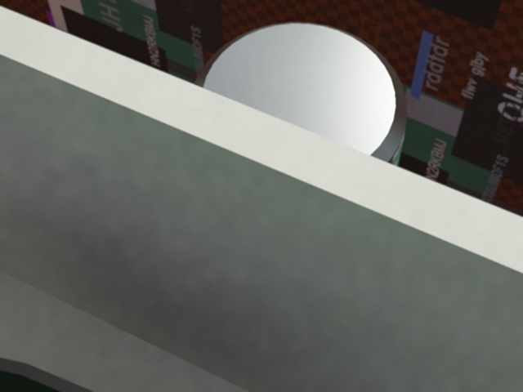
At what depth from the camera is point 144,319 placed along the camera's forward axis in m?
0.347

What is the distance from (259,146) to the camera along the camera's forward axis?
0.214 m

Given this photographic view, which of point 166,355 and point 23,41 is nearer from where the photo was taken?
point 23,41

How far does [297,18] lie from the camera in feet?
2.634

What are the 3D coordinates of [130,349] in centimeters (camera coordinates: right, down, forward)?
(-5.1, 6.0, 36.7)

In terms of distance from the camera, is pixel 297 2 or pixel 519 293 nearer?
pixel 519 293

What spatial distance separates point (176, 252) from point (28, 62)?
78 mm

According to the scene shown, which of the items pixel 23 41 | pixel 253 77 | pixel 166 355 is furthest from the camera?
pixel 166 355

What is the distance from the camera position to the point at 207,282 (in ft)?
0.940

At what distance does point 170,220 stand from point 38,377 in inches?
2.56

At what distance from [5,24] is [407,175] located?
10.7 centimetres

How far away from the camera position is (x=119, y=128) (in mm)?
231

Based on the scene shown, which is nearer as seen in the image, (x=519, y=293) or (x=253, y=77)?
(x=519, y=293)

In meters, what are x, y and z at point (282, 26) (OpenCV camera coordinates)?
(0.007, -0.053, 0.295)

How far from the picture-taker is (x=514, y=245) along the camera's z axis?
0.201m

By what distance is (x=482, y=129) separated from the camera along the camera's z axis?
31.36 inches

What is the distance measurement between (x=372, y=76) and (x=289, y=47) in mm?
27

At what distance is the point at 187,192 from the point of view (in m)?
0.242

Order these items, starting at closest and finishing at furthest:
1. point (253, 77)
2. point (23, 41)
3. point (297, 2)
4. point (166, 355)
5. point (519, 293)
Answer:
point (519, 293)
point (23, 41)
point (253, 77)
point (166, 355)
point (297, 2)

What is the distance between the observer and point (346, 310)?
25.5 centimetres

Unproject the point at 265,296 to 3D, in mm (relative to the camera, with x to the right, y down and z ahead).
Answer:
(1, 29, 273)

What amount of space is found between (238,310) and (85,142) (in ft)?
0.259

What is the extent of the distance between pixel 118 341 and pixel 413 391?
13.5 cm
